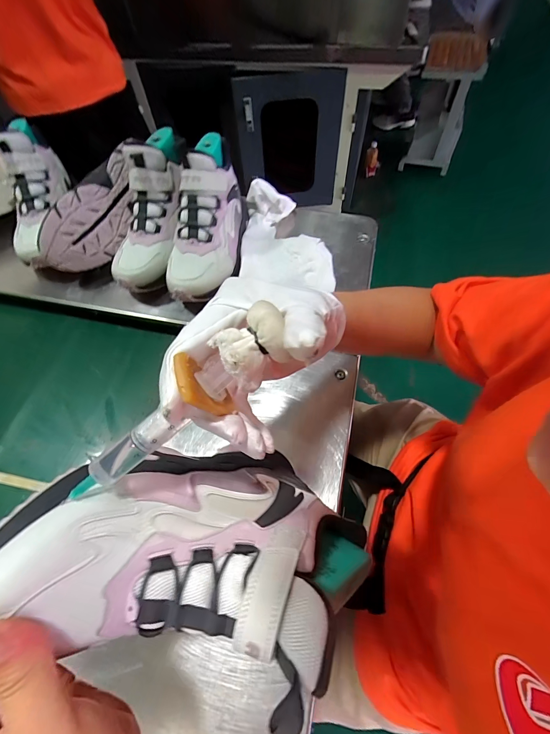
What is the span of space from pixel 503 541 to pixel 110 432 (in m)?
0.42

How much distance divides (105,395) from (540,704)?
0.49m

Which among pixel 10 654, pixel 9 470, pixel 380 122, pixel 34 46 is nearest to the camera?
pixel 10 654

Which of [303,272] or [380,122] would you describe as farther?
[380,122]

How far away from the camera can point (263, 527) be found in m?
0.21

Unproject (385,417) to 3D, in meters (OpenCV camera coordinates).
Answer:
(0.203, 0.092, 0.584)

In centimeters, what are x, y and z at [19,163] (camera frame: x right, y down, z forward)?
(-37.7, -29.9, 46.6)

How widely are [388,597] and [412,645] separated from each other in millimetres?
48

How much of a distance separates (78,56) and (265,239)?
0.80 metres

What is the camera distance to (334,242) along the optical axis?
0.54 meters

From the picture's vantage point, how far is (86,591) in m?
0.16

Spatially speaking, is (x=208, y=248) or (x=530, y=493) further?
(x=208, y=248)

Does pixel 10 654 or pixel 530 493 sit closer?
pixel 10 654

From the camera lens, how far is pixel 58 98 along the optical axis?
0.82m

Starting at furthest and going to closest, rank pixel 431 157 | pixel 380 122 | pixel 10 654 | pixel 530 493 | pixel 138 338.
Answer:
pixel 380 122 → pixel 431 157 → pixel 138 338 → pixel 530 493 → pixel 10 654

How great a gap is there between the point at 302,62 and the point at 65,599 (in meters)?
1.73

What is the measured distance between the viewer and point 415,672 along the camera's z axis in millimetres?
340

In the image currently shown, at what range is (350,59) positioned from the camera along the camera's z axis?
1165mm

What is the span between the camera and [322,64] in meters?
1.25

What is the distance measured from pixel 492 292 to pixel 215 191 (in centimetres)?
35.7

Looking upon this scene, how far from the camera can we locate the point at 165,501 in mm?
197

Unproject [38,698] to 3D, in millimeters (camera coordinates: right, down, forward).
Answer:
(-101, 142, 135)

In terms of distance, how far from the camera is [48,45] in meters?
0.76
